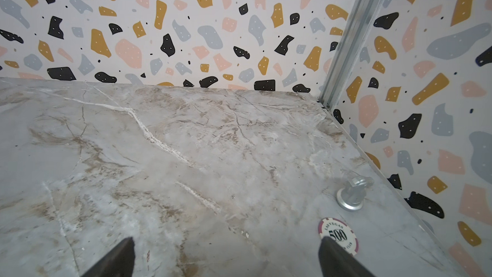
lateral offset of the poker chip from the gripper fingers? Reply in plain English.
Roughly 11.7 centimeters to the right for the poker chip.
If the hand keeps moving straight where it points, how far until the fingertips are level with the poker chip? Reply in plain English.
Looks like 8.6 centimeters.
